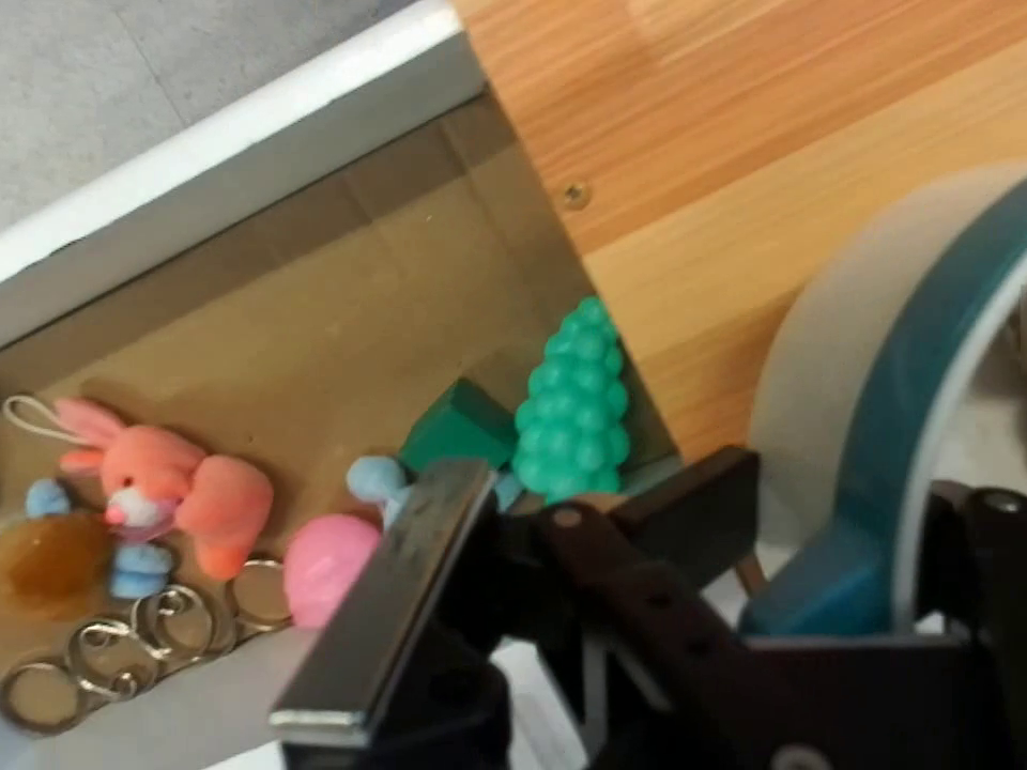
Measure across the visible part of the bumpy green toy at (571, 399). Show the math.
Physical size ≈ 3.9 cm
Edges: (524, 401), (631, 398)
Size in pixels = √((631 − 524)² + (401 − 398)²) = 107 px
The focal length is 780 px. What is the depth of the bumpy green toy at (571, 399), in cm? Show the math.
Distance from the camera = focal length × physical size / size in pixels = 780 × 3.9 / 107 = 28.4 cm
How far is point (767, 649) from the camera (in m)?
0.094
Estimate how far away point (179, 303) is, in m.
0.297
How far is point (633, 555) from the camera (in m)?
0.111
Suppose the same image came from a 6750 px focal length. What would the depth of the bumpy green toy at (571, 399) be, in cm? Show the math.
Distance from the camera = focal length × physical size / size in pixels = 6750 × 3.9 / 107 = 246.0 cm
